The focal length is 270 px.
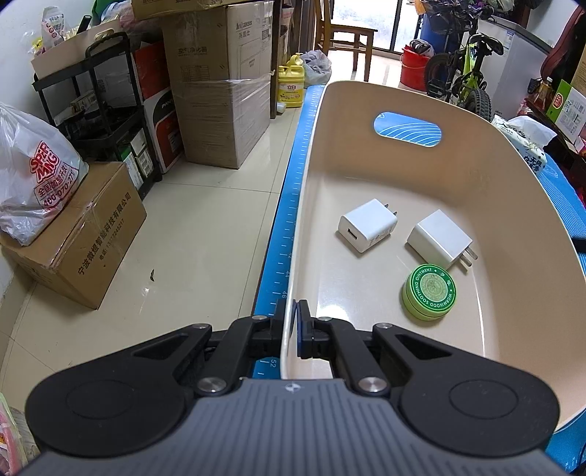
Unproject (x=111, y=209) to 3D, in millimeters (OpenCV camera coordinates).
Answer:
(-526, -92, 654)

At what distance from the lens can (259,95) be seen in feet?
3.229

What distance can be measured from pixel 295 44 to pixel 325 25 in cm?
25.3

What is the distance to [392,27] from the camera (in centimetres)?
212.1

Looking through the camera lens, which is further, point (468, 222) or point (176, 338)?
point (468, 222)

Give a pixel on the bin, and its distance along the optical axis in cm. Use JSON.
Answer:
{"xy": [512, 205], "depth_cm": 20.3}

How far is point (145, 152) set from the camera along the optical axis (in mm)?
852

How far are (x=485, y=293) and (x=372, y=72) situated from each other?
2.355 m

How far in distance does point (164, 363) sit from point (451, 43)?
7.473 feet

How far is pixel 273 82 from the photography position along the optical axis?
1.104 metres

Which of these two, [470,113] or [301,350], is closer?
[301,350]

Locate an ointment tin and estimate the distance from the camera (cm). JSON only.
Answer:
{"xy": [429, 291], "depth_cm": 20.7}

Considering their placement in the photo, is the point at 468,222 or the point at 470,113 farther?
the point at 468,222

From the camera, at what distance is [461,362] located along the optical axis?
59mm

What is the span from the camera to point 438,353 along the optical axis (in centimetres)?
6.9

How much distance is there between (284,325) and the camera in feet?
0.327

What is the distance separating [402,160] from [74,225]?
0.726m

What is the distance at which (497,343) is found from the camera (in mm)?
187

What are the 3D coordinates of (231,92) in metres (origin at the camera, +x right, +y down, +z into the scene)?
(-0.200, -0.474, 0.764)
